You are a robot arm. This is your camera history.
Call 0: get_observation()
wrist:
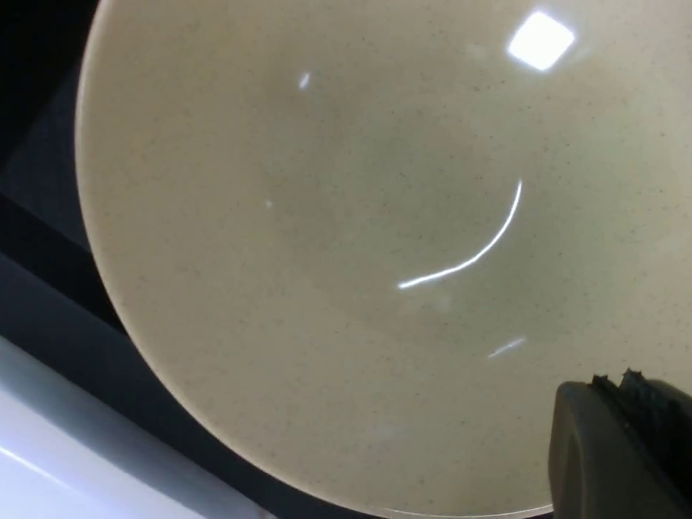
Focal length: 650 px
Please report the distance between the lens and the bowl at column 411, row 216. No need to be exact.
It's roughly 26 cm from the lens.
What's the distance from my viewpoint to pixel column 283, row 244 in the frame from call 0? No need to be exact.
It's 24 cm away.
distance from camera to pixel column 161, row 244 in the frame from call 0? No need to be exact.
Roughly 19 cm from the viewpoint.
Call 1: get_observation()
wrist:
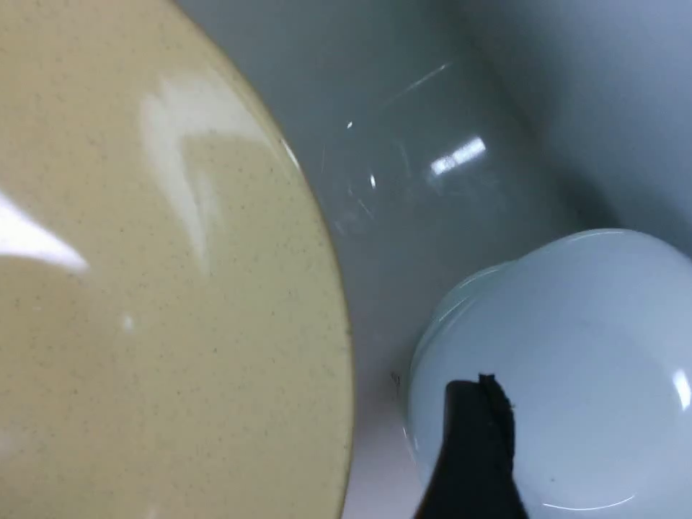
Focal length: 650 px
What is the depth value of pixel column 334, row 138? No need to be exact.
Pixel column 334, row 138 sits about 33 cm away.
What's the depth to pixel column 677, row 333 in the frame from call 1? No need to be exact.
Its depth is about 24 cm.
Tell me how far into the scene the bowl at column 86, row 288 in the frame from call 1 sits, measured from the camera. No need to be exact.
Approximately 21 cm.
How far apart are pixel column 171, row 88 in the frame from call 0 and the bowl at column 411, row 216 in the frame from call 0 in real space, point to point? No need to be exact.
It's about 10 cm.
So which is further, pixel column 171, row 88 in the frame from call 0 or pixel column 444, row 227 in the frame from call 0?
Pixel column 444, row 227 in the frame from call 0 is further away.
